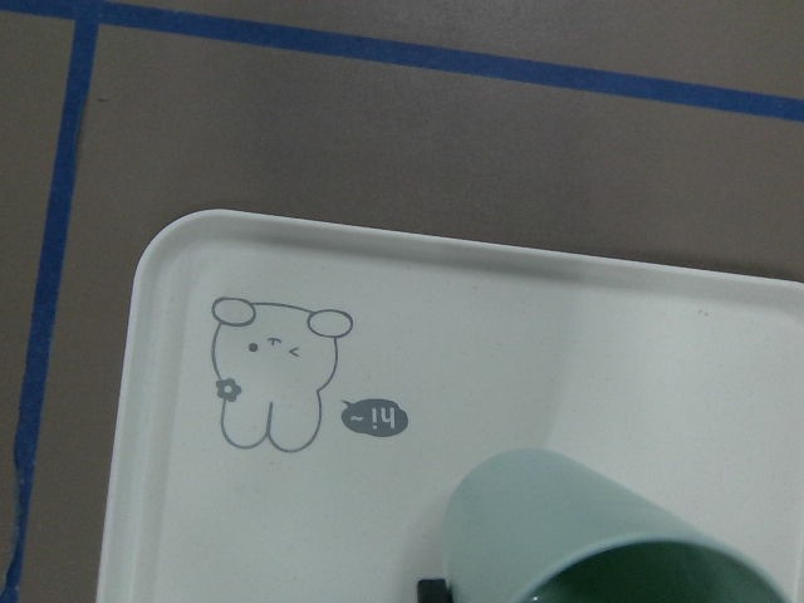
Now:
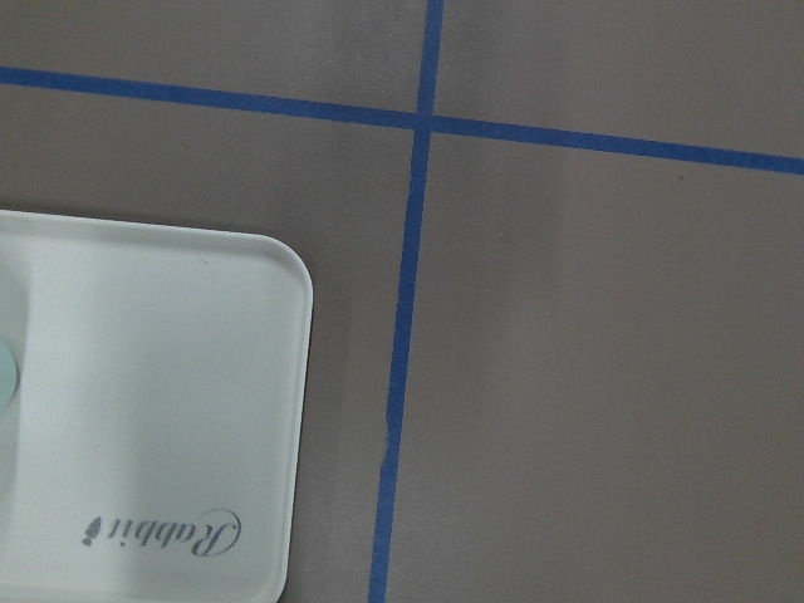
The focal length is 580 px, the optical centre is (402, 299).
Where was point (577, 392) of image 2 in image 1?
out of view
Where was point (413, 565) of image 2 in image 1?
out of view
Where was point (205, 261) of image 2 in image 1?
[704, 313]
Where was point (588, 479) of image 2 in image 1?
out of view
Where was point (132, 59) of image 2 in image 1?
[611, 41]
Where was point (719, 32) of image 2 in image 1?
out of view
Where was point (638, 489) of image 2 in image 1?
out of view
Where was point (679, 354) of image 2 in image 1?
out of view
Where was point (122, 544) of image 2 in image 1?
out of view
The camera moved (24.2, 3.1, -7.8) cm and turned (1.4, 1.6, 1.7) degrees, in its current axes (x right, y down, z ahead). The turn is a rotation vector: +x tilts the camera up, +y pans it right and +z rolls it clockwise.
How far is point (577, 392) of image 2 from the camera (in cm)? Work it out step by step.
Match in image 1: out of view, so can't triangulate
Estimated depth ≈ 35.4 cm
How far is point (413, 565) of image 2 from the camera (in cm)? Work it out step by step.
Match in image 1: out of view, so can't triangulate
Estimated depth ≈ 34.4 cm
